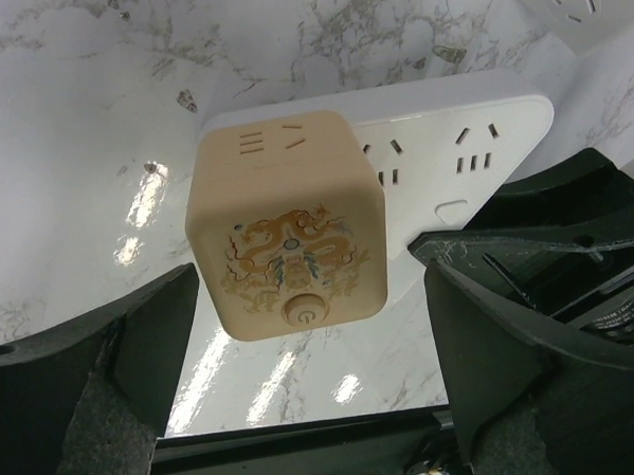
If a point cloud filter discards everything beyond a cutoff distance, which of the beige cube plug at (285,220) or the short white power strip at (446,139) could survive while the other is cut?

The beige cube plug.

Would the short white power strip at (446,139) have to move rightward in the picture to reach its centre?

No.

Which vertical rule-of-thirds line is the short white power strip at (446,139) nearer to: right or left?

Right.

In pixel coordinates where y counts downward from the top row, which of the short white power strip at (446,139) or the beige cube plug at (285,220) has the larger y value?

The beige cube plug.

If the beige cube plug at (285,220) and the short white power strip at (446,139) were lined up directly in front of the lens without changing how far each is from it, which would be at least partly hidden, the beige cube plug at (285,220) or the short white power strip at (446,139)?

The short white power strip.

